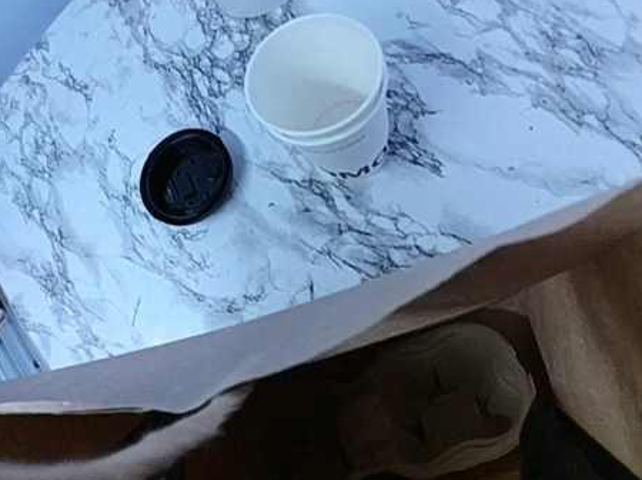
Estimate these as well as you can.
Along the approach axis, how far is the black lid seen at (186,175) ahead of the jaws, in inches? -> 13.1 inches.
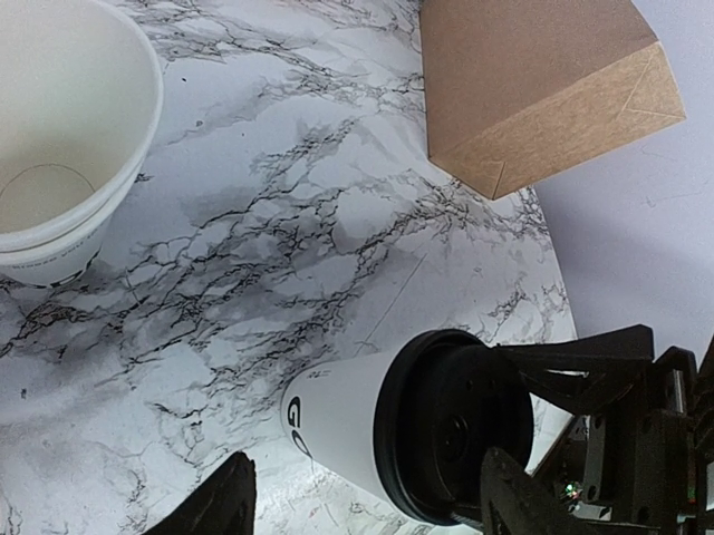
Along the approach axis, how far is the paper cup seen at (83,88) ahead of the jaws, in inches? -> 2.3 inches.
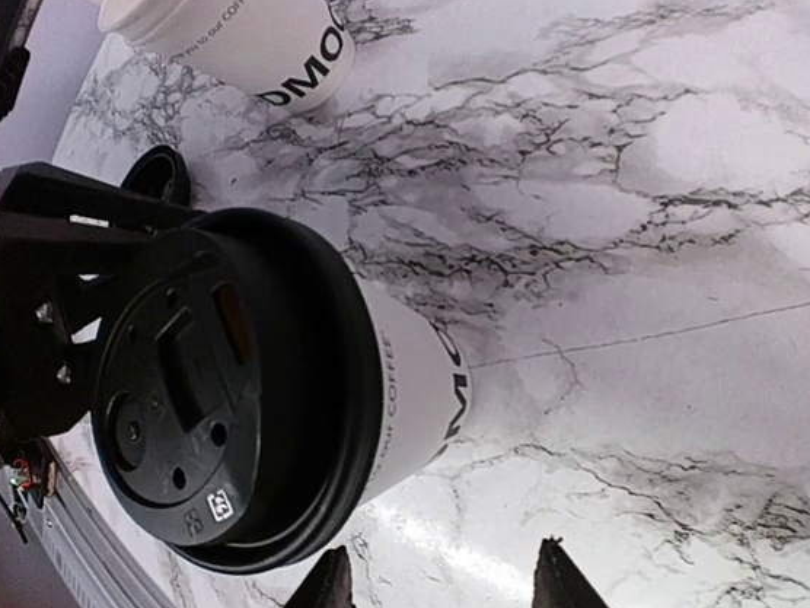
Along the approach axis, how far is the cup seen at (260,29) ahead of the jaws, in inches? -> 7.0 inches.
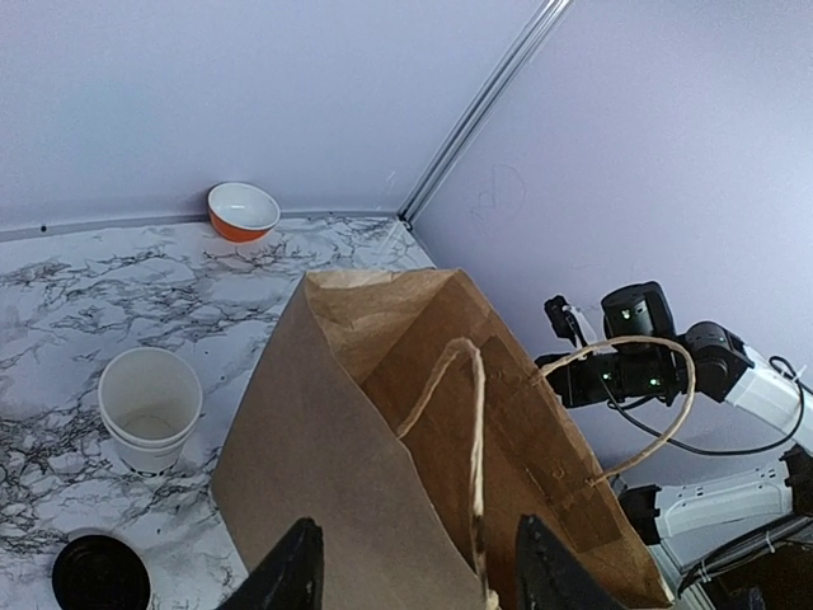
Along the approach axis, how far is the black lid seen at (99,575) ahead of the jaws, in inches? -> 3.0 inches.
